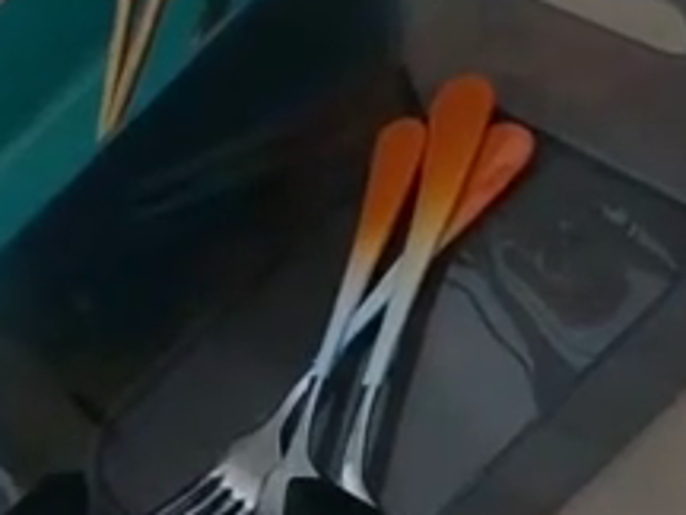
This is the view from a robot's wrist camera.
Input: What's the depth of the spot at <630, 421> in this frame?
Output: 265 millimeters
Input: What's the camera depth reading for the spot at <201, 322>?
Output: 338 millimeters
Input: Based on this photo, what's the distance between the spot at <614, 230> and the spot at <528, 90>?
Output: 49 millimeters
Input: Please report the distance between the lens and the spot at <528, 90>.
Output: 326 millimeters
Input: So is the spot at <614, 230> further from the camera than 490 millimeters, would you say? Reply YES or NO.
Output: NO
